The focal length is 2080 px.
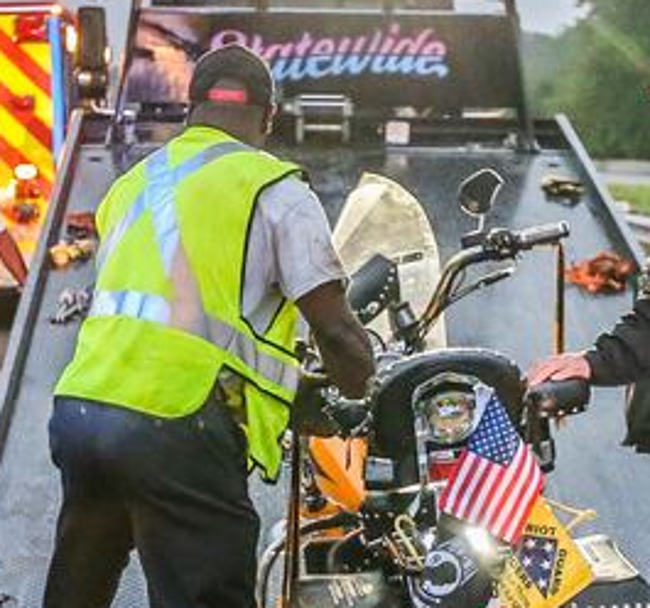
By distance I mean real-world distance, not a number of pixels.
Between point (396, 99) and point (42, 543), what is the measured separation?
3695 mm

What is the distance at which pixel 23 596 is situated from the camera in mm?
6541

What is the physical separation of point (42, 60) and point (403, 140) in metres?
8.04

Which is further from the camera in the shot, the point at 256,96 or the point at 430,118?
the point at 430,118

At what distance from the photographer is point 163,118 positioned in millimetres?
9388

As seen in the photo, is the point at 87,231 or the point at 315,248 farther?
the point at 87,231

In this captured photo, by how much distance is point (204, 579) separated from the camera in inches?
180

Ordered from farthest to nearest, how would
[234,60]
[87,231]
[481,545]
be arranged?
1. [87,231]
2. [234,60]
3. [481,545]

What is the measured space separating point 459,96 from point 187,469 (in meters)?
5.54

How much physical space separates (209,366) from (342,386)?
0.29m

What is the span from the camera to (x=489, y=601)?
4.20m

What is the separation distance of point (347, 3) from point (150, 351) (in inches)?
325

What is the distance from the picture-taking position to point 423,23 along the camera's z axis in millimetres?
9985

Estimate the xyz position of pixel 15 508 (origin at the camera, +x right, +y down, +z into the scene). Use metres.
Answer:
(-1.03, 0.68, 6.97)

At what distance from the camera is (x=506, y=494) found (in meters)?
4.25

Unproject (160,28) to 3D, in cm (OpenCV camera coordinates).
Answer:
(-76, -127, 965)

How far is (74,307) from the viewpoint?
7913mm

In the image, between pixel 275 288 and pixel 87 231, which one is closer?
pixel 275 288

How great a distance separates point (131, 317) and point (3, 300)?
14.4 meters

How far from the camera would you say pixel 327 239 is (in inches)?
180

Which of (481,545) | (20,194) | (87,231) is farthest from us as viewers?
(20,194)

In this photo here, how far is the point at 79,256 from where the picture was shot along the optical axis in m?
8.23

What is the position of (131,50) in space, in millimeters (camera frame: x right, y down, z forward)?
(-879, -1153, 9500)
